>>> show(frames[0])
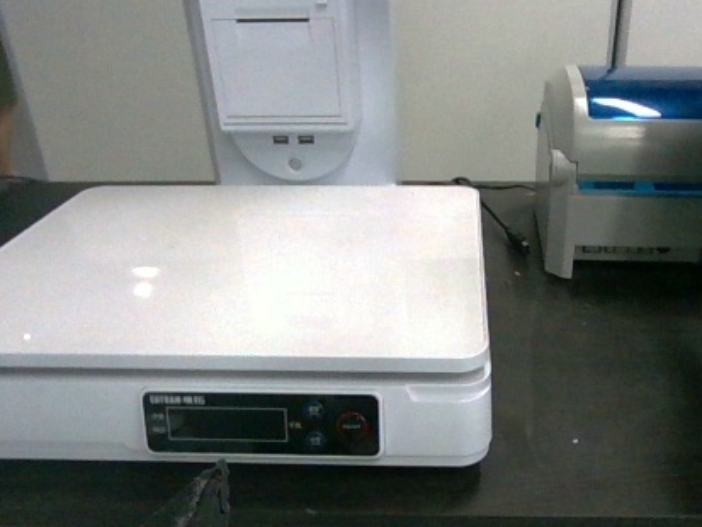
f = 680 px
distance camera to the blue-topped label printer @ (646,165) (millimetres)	567
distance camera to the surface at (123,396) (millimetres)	394
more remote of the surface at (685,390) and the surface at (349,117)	surface at (349,117)
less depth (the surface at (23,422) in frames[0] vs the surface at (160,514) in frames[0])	surface at (160,514) in frames[0]
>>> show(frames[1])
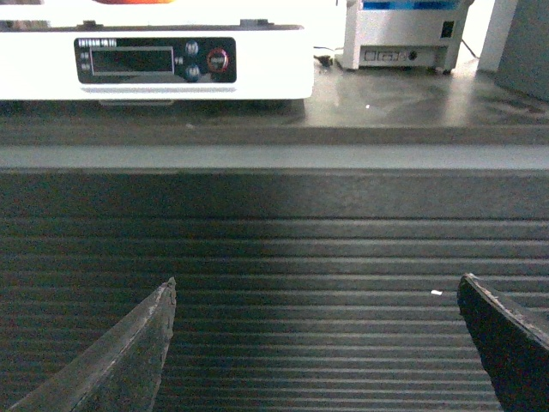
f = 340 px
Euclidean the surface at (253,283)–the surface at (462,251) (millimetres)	210
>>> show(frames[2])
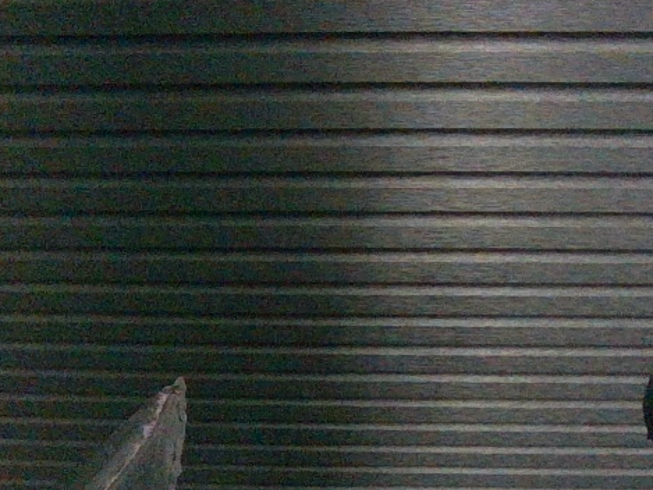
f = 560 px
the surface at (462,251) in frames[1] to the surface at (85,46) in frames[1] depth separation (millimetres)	55
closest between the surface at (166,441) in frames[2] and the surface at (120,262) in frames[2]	surface at (166,441) in frames[2]
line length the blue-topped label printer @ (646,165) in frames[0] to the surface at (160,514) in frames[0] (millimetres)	563
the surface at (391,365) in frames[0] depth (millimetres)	367
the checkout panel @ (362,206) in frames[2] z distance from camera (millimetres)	303
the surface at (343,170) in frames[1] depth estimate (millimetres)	306
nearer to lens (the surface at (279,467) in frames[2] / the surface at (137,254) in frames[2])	surface at (137,254) in frames[2]
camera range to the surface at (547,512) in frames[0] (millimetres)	367
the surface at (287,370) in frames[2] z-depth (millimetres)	356
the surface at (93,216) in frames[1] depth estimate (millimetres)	326
